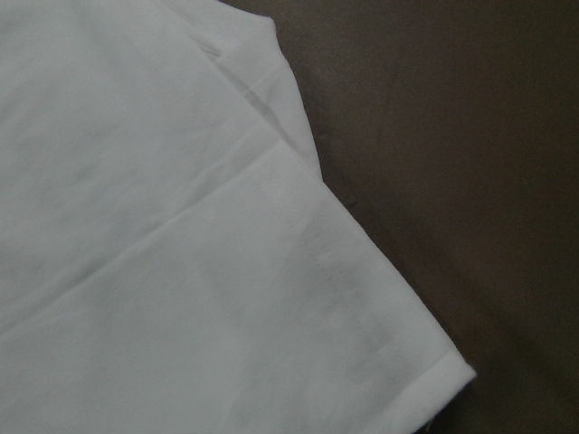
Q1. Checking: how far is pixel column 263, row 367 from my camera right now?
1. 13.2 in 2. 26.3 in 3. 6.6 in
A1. 3. 6.6 in

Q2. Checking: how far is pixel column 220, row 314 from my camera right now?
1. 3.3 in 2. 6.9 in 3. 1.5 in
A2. 2. 6.9 in

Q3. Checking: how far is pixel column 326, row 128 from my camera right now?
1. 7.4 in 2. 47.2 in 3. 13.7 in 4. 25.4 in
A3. 1. 7.4 in

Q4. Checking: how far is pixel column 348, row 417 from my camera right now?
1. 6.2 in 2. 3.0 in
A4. 1. 6.2 in

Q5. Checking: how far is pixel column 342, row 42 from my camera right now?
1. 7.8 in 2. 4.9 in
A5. 1. 7.8 in

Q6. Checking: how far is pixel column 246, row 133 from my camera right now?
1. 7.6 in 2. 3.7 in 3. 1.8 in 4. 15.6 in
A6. 1. 7.6 in

